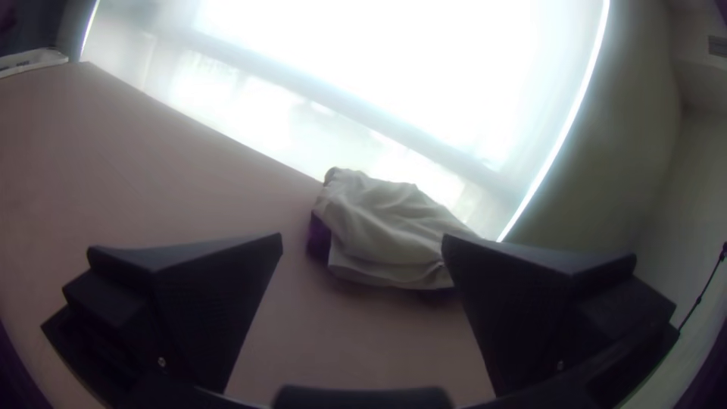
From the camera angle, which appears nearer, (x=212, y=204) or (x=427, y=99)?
(x=212, y=204)

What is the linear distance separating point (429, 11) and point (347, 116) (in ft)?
1.131

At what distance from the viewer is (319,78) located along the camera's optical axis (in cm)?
61.1

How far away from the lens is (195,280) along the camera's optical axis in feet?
0.165

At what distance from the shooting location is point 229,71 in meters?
0.600

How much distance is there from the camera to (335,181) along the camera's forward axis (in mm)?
387

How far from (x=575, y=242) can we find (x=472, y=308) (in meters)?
0.688

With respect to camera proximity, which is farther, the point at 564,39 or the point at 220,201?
the point at 564,39

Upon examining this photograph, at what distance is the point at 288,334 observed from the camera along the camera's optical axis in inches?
7.93

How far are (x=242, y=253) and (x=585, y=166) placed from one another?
0.834 meters

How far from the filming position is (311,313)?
0.238 meters

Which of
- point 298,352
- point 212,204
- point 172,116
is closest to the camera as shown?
point 298,352

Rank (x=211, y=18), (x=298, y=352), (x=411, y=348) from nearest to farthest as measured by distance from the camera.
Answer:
(x=298, y=352) < (x=411, y=348) < (x=211, y=18)

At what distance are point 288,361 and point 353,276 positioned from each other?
0.465 feet

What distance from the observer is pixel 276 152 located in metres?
0.670

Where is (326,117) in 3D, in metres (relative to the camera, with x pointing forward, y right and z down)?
(0.642, -0.094, -0.143)

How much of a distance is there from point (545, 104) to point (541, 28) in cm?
22.9

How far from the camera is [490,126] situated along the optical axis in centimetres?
63.7

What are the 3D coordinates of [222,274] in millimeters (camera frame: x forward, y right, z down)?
(61, -40, 28)

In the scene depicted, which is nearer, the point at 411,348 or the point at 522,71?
the point at 411,348

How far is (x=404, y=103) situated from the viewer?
0.627 metres

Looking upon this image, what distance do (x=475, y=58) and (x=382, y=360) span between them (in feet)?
2.177

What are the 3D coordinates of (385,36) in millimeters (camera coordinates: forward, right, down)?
(573, 53, -335)
